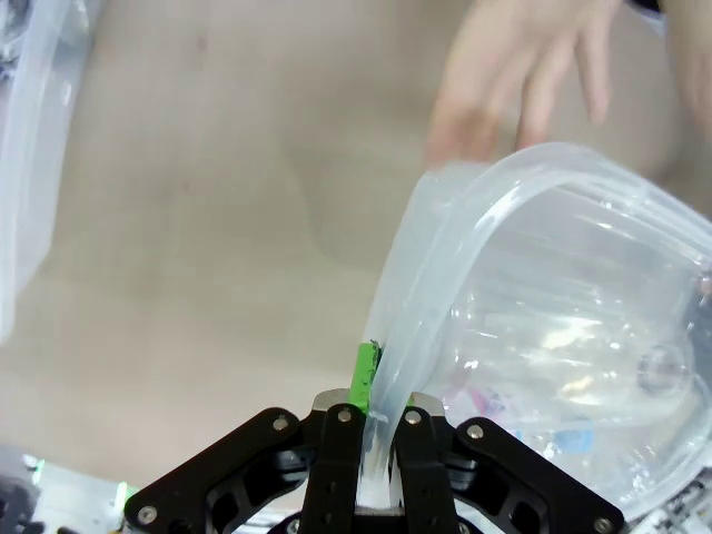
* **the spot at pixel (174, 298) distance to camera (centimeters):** 26.5
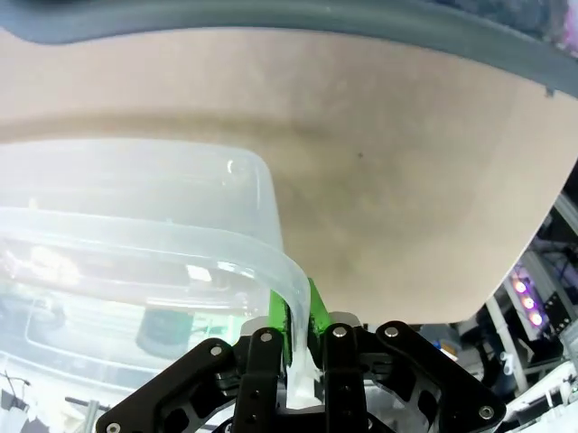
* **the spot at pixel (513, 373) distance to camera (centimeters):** 109.3
